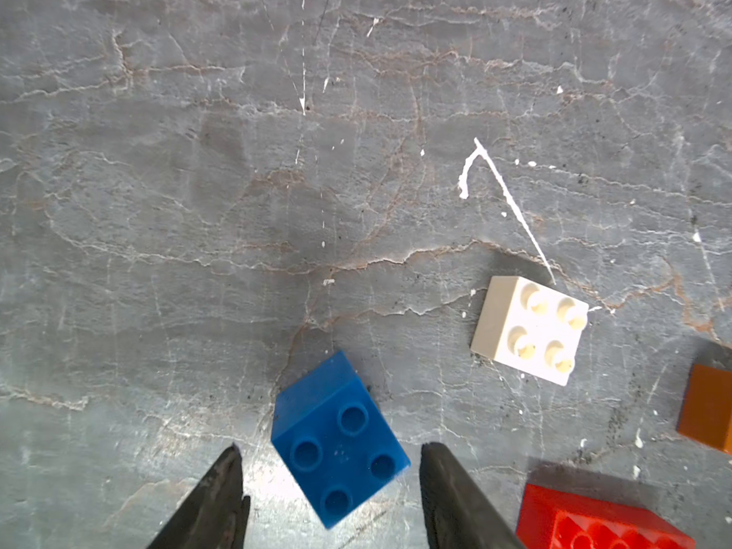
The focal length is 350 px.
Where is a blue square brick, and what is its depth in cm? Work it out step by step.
Pixel: (341, 452)
Edge pixels: (289, 469), (379, 411)
Apparent size = √((379 - 289)² + (469 - 411)²) = 107 px
Actual size ≈ 2.9 cm
Depth = focal length × actual size / apparent size = 350 × 2.9 / 107 = 9.5 cm
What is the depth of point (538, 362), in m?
0.134
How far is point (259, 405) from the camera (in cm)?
13.9
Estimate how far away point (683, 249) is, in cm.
16.5
